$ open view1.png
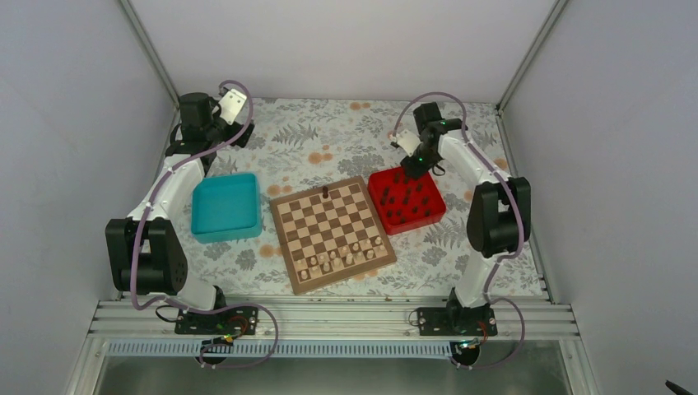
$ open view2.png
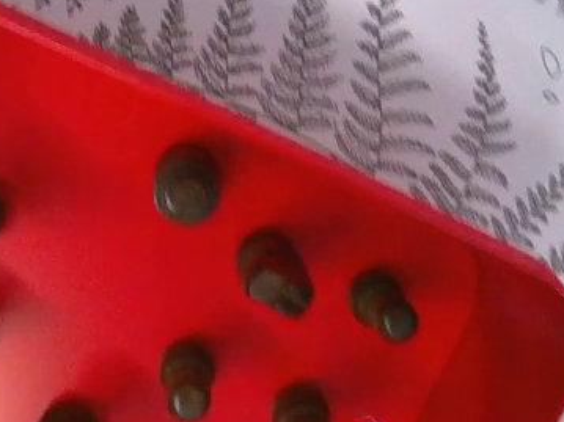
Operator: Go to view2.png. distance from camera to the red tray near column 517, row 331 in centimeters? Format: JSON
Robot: {"value_cm": 16.6}
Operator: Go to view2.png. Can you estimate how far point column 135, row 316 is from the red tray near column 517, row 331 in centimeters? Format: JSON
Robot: {"value_cm": 9.8}
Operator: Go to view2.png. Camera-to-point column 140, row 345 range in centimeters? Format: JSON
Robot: {"value_cm": 18.3}
